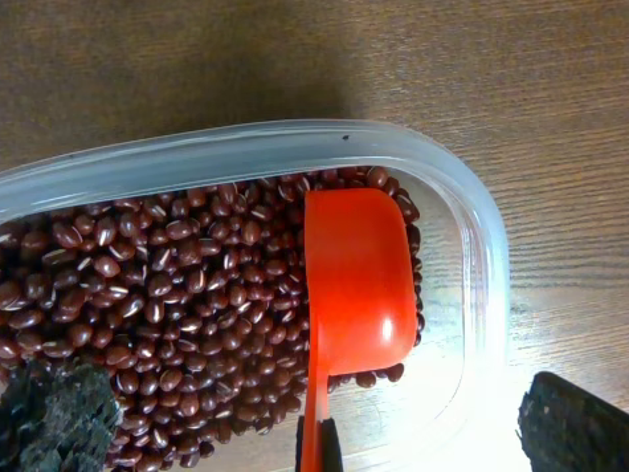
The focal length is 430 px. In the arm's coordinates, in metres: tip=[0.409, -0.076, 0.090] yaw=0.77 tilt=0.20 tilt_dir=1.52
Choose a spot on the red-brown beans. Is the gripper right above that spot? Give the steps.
Red-brown beans: at (170, 314)
Going straight down, the gripper lands at: (301, 291)
Error right in the picture ≈ -0.041 m
Error up in the picture ≈ -0.002 m
Picture right, in the arm's axes = (cos(yaw), sin(yaw)) = (cos(0.77), sin(0.77)) = (0.718, 0.696)
Picture up, in the arm's axes = (-sin(yaw), cos(yaw)) = (-0.696, 0.718)
Move = error right × picture right + error up × picture up = -0.041 × (0.718, 0.696) + (-0.002) × (-0.696, 0.718) = (-0.028, -0.030) m
Target = tip + move = (0.409, -0.076) + (-0.028, -0.030) = (0.381, -0.106) m
Length of the move = √((-0.028)² + (-0.030)²) = 0.041 m
Lined up (within 0.02 m)? 0.041 ≥ 0.02, so no
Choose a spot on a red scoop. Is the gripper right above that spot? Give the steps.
Red scoop: at (360, 287)
Going straight down, the gripper lands at: (301, 291)
Error right in the picture ≈ 0.015 m
Error up in the picture ≈ 0.012 m
Picture right, in the arm's axes = (cos(yaw), sin(yaw)) = (cos(0.77), sin(0.77)) = (0.718, 0.696)
Picture up, in the arm's axes = (-sin(yaw), cos(yaw)) = (-0.696, 0.718)
Move = error right × picture right + error up × picture up = 0.015 × (0.718, 0.696) + 0.012 × (-0.696, 0.718) = (0.002, 0.019) m
Target = tip + move = (0.409, -0.076) + (0.002, 0.019) = (0.411, -0.057) m
Length of the move = √(0.002² + 0.019²) = 0.019 m
Lined up (within 0.02 m)? 0.019 < 0.02, so yes
